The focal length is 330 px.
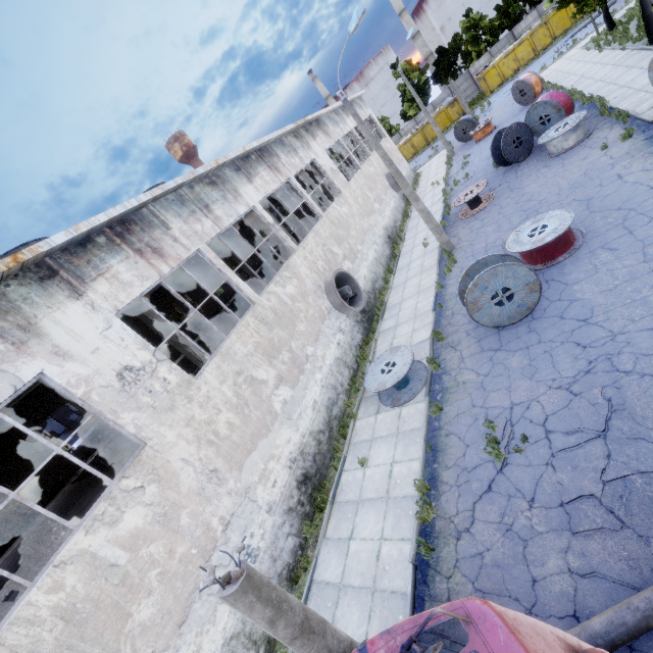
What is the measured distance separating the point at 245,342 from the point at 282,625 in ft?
26.2

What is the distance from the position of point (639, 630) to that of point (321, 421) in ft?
28.4

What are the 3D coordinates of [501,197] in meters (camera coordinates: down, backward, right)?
(-6.76, -17.11, 9.17)

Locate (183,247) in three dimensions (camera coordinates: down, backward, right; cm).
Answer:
(-254, -1049, -461)

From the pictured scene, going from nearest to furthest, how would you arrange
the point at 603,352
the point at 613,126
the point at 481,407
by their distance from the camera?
the point at 603,352 → the point at 481,407 → the point at 613,126

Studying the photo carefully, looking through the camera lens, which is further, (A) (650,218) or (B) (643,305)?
(A) (650,218)

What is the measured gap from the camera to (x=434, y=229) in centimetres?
1617

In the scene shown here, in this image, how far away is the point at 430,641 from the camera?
585 centimetres

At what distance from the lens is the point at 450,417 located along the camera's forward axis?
9109mm

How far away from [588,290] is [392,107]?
83077 mm

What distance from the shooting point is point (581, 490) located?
5832 millimetres

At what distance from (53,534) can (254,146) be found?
17564 mm

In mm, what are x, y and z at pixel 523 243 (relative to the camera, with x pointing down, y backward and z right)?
(-2825, -11094, 6708)

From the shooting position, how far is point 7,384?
20.8 feet

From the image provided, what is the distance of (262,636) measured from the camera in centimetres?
775

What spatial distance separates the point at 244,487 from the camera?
29.0ft

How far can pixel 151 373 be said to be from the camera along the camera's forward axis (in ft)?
27.2

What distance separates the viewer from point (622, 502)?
535 centimetres

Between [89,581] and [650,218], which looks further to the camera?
[650,218]

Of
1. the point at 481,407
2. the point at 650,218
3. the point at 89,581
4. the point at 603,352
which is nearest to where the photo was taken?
the point at 89,581

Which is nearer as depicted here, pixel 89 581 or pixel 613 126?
pixel 89 581

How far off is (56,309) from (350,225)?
1548 centimetres

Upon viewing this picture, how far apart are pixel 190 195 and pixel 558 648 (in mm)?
13438
